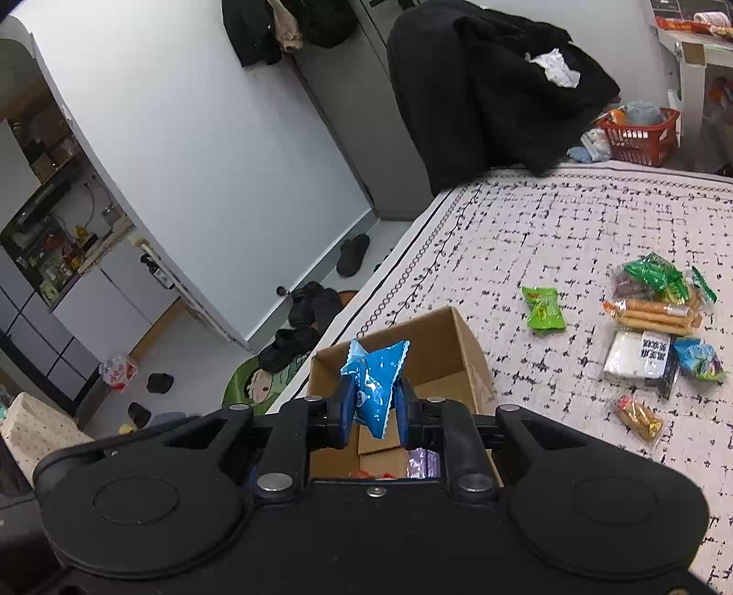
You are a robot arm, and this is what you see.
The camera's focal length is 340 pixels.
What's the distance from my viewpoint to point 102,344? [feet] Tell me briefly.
Somewhere near 5.8 feet.
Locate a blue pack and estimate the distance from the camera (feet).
374,387, 0.4 feet
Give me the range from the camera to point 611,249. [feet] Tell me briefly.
1.1 feet, roughly.
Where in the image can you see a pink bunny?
I can't find the pink bunny in this picture.
